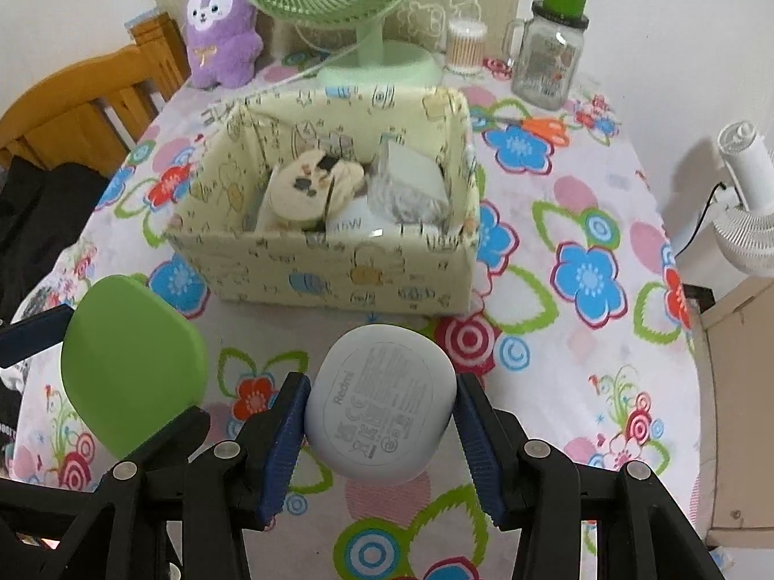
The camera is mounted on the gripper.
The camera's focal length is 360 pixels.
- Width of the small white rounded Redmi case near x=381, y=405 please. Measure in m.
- Approx. 0.044 m.
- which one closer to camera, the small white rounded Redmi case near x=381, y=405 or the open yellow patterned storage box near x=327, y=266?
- The small white rounded Redmi case.
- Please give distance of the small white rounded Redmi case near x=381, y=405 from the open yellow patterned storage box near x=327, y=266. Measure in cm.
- Approx. 12.2 cm.
